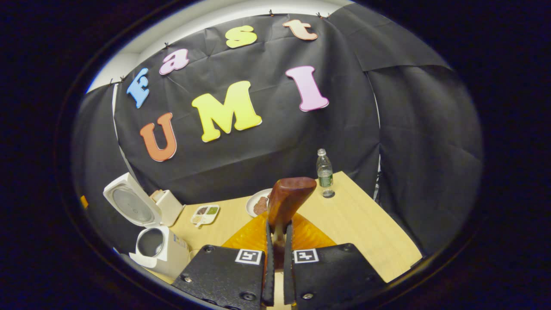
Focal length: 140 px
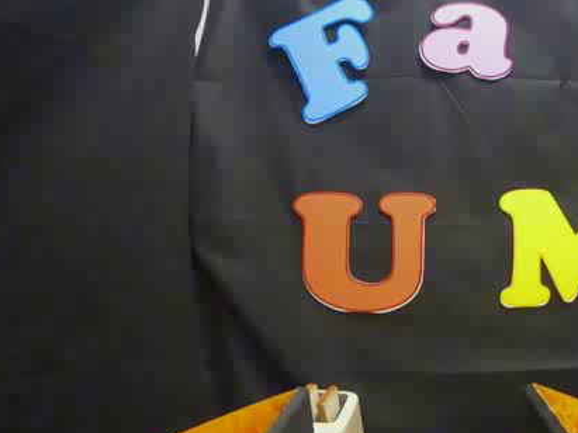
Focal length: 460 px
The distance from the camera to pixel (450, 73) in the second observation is 891 mm.
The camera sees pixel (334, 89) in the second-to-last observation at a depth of 663 mm.
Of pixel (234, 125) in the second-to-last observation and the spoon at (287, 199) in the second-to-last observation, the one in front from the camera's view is the spoon at (287, 199) in the second-to-last observation.
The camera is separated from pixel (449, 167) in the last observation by 890 mm.
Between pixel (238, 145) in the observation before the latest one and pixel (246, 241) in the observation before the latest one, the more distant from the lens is pixel (238, 145) in the observation before the latest one.
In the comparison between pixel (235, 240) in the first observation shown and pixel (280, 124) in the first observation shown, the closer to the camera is pixel (235, 240) in the first observation shown.
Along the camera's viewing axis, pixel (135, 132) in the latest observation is 879 mm out.
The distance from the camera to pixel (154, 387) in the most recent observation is 847 mm.
